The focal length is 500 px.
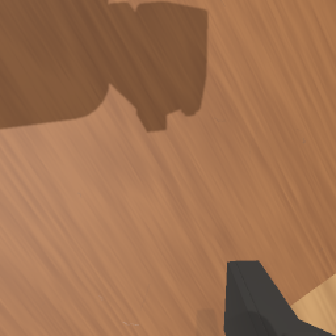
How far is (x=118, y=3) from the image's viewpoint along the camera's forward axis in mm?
206

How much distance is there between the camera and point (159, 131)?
0.755 feet

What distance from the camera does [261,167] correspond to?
0.833ft

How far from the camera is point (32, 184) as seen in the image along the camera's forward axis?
0.714ft

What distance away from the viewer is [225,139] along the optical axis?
0.243 metres

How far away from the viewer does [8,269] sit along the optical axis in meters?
0.226
